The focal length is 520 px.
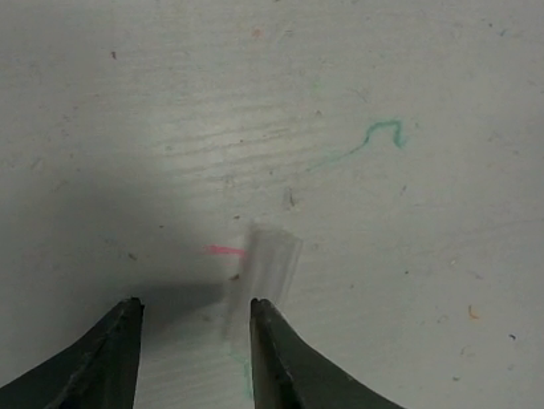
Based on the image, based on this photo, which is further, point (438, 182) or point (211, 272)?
point (438, 182)

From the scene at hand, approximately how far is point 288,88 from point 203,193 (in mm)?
37

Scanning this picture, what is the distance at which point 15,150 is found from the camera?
119 millimetres

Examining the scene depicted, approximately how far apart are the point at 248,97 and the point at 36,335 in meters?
0.087

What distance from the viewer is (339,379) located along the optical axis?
0.091 m

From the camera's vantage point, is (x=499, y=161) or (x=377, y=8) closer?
(x=377, y=8)

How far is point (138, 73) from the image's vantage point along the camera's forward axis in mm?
126

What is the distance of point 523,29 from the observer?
17.4 cm

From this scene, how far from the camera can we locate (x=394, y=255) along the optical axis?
183 millimetres

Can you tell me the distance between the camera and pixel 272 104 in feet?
0.475

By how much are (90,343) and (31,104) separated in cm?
5.7

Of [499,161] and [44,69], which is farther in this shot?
[499,161]

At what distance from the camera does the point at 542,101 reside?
189 millimetres

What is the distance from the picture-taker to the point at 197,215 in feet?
0.479

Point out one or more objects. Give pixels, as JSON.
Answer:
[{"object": "small clear pen cap", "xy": [270, 272]}]

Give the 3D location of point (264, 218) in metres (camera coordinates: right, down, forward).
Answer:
(-0.002, 0.004, 0.156)

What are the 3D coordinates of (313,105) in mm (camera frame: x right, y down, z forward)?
(12, -28, 150)

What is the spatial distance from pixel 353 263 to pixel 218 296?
4.9cm
